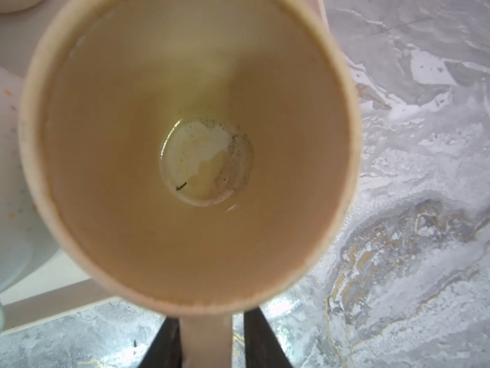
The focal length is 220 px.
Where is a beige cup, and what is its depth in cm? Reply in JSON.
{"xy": [190, 131], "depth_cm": 13.2}
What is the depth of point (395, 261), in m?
0.156
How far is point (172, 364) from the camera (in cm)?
6.4
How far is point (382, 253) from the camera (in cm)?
15.5
